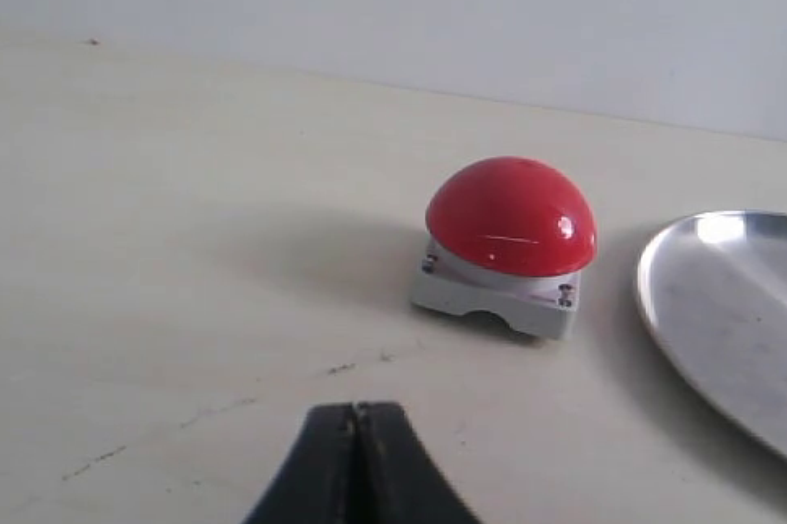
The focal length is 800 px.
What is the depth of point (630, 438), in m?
0.376
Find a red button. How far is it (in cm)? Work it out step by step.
Position in the image: (508, 214)
Endpoints: (425, 220), (590, 263)
Size in the image = √((590 - 425)² + (263 - 220)²) = 171 px
Physical size ≈ 8.8 cm
Depth = focal length × physical size / size in the image = 800 × 8.8 / 171 = 41.2 cm
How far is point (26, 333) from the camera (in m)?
0.384
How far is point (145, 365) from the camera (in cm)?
37.6
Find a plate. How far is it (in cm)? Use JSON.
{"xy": [771, 335], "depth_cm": 45.6}
